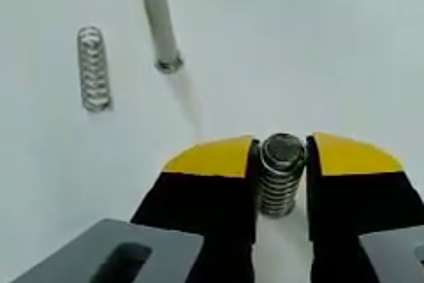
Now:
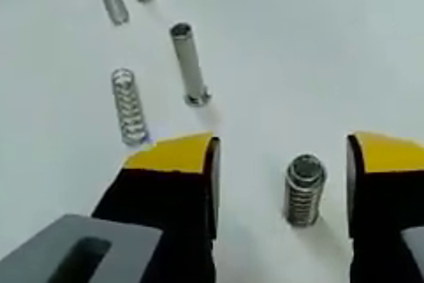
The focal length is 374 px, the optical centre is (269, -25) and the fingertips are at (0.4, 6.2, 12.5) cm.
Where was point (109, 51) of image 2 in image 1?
[80, 9]
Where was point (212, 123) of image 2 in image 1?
[183, 91]
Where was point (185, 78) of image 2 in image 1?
[156, 39]
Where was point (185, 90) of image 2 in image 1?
[155, 53]
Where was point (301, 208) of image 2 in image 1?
[276, 196]
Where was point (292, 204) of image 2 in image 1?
[266, 191]
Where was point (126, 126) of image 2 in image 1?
[87, 89]
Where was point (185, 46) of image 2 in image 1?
[156, 2]
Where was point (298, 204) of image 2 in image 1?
[272, 191]
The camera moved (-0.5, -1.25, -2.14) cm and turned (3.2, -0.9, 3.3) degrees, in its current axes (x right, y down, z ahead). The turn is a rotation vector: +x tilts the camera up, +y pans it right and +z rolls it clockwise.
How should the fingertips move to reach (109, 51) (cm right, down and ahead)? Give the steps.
In image 1: (80, 9)
Lens distortion: too large to triangulate
Estimated depth ≈ 25.6 cm
Right of the camera ≈ -11.9 cm
Down from the camera ≈ 5.7 cm
Offset = (right, down, depth) − fingertips = (-11.9, 5.7, 25.6) − (0.4, 6.2, 12.5) = (-12.3, -0.5, 13.1) cm
Would the fingertips close on that exact spot? no
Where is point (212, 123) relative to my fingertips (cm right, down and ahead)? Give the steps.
In image 1: (183, 91)
Lens distortion: noticeable, but triangulation still works here
With the camera's turn undone = (183, 91) rotated by (-3.2, 0.9, -3.3) degrees = (195, 119)
Shift in x = 195 − 212 = -17 px
Pixels from centre = 195 − 269 = -74 px
Depth = (focal length × move right − pixels from centre × move ahead) ÷ shift = (374 × (-0.5) − (-74) × (-2.14)) ÷ (-17) = (-187 − 158.36) ÷ (-17) = -345.36 ÷ (-17) = 20.3 cm
Right of the camera ≈ -3.3 cm
Down from the camera ≈ 8.6 cm
Offset = (right, down, depth) − fingertips = (-3.3, 8.6, 20.3) − (0.4, 6.2, 12.5) = (-3.7, 2.4, 7.8) cm
Would the fingertips close on that exact spot? no
